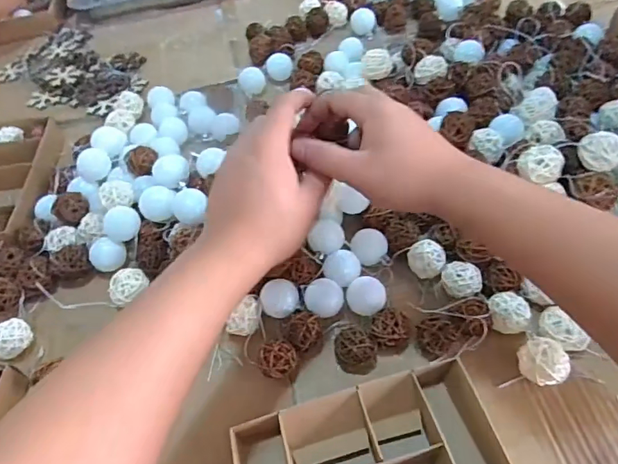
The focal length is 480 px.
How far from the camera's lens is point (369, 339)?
0.448 m

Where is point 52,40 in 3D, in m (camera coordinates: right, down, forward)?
(-0.429, -0.320, 0.804)

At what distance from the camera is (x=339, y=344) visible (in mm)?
449

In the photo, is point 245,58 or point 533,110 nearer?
point 533,110

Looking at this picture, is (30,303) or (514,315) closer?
(514,315)

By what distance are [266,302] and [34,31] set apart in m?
0.682

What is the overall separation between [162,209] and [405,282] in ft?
0.908

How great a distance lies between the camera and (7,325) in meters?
0.484

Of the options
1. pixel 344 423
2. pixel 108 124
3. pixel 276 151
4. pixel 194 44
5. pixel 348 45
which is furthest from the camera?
pixel 194 44

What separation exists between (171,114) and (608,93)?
559mm

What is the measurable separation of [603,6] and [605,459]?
0.689 m

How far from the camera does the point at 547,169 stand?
0.473m

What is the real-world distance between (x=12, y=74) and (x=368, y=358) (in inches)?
28.88

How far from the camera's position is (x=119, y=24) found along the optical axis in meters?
0.849

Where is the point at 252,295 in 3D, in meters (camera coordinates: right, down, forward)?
(-0.056, 0.064, 0.480)

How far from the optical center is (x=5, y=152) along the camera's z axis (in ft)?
2.163

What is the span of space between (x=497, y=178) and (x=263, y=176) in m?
0.161

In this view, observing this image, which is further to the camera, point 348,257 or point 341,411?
point 348,257

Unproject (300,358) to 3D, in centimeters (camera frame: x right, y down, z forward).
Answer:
(-0.8, 12.0, 45.7)

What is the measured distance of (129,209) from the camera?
21.22 inches

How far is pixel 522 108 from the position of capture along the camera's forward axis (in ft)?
1.789

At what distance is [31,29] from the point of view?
2.698 feet

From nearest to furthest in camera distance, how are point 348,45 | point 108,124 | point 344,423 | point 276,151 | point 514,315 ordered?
point 276,151, point 344,423, point 514,315, point 108,124, point 348,45
